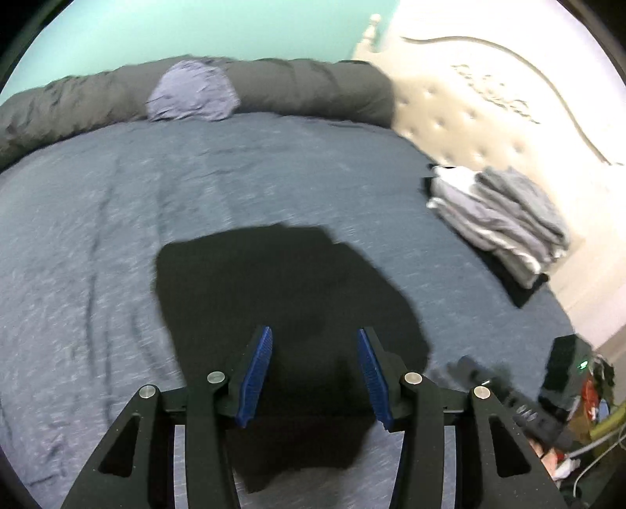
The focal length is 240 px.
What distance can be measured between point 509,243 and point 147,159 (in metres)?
0.739

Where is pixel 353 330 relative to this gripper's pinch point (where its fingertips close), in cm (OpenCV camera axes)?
(3.8, 2.9, 9.1)

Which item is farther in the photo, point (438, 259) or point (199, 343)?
point (438, 259)

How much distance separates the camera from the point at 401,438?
7.54 inches

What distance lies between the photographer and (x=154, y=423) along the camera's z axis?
4.7 centimetres

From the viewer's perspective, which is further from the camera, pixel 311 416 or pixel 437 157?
pixel 437 157

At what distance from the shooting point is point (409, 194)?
548 millimetres

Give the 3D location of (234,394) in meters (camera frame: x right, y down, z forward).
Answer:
(-0.026, 0.043, 0.067)

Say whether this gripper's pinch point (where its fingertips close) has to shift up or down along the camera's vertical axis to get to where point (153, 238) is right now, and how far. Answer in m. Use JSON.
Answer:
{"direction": "up", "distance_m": 0.069}

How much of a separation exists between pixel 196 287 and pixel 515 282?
55.4 centimetres

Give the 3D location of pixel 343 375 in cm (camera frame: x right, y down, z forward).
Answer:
(2.6, 9.6, 19.1)

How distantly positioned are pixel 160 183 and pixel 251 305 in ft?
0.951

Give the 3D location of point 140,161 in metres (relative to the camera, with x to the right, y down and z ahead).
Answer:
(-0.348, -0.205, 0.355)

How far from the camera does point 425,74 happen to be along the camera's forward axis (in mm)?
630

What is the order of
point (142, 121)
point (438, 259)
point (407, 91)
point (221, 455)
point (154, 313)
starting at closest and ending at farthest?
point (221, 455) < point (154, 313) < point (438, 259) < point (142, 121) < point (407, 91)

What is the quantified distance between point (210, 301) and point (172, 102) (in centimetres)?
62.5

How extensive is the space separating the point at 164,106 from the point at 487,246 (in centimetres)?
88.6

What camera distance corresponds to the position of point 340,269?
27.8 centimetres

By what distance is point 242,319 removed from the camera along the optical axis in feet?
0.702

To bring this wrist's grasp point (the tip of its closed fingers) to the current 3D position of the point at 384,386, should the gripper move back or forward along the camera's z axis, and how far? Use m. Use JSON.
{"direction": "back", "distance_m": 0.057}

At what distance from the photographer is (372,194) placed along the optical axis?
0.491m

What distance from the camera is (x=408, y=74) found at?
0.691 meters

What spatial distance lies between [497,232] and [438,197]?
0.588 ft

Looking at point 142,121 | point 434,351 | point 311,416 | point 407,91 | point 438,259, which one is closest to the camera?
point 311,416

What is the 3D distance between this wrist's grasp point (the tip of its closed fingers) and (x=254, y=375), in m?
0.055

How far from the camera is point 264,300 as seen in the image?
23.2 centimetres

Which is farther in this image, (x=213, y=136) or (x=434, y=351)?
(x=213, y=136)
